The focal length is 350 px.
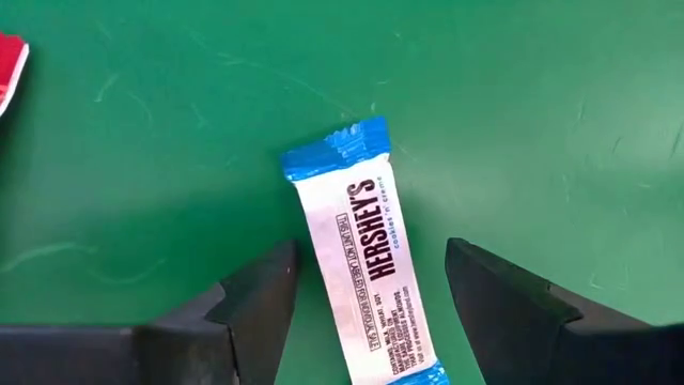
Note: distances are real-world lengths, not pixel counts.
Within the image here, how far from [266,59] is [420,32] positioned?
0.048m

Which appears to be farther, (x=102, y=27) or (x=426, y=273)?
(x=426, y=273)

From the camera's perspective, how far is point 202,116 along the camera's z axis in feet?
0.314

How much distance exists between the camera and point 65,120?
0.289 feet

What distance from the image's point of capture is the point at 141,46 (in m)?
0.090

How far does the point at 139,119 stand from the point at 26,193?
33 mm

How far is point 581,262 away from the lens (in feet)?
0.431

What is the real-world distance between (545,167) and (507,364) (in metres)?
0.077

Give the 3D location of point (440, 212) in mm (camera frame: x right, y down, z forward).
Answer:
(32, 6, 115)

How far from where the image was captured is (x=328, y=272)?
0.100m

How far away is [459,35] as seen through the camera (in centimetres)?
11.1

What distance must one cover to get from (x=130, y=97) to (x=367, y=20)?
7.0 centimetres

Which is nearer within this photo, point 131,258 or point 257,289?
point 257,289

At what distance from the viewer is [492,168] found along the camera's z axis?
0.118 meters

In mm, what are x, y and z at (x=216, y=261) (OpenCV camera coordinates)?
(-37, 19, 100)

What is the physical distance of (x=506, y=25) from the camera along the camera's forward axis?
0.114 meters

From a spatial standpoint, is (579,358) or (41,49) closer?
(579,358)

